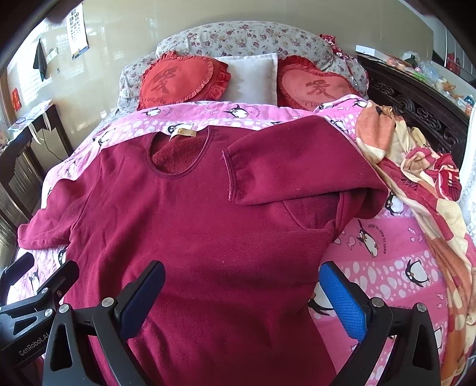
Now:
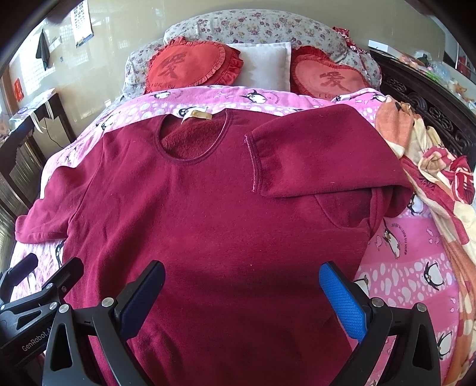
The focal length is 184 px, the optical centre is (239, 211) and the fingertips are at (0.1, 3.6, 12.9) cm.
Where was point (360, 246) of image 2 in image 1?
[321, 244]
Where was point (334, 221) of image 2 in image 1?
[300, 223]
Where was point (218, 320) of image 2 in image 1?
[198, 310]
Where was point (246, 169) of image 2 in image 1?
[223, 181]
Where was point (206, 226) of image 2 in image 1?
[189, 231]
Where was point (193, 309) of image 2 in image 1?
[178, 301]
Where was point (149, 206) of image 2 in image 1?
[142, 214]
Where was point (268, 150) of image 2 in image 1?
[242, 163]
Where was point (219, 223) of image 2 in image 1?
[200, 228]
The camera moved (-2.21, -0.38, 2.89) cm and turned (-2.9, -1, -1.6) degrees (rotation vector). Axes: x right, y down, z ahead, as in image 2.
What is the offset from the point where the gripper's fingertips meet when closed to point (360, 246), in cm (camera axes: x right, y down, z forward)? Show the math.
In image 1: (321, 244)
Lens distortion: too large to triangulate
Depth by eye ≈ 12.2 cm
Right of the camera ≈ 9.7 cm
Down from the camera ≈ 2.8 cm
Offset = (right, down, depth) − fingertips = (9.7, 2.8, 12.2) − (0.1, 3.6, 12.9) = (9.6, -0.8, -0.7) cm
Would closing now pinch that exact spot? no
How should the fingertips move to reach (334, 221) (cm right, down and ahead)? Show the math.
In image 1: (300, 223)
Lens distortion: too large to triangulate
Depth by eye ≈ 15.8 cm
Right of the camera ≈ 9.0 cm
Down from the camera ≈ 0.9 cm
Offset = (right, down, depth) − fingertips = (9.0, 0.9, 15.8) − (0.1, 3.6, 12.9) = (8.9, -2.7, 2.9) cm
Would closing now pinch that exact spot? no
